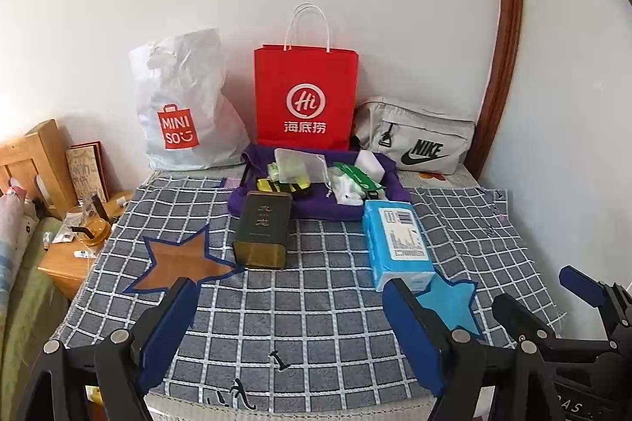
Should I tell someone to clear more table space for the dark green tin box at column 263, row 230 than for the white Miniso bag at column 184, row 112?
no

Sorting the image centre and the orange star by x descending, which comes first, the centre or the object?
the centre

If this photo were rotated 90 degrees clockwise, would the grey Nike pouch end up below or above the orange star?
below

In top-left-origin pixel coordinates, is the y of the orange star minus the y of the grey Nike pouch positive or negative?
positive

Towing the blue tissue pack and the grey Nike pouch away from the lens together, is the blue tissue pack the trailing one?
yes

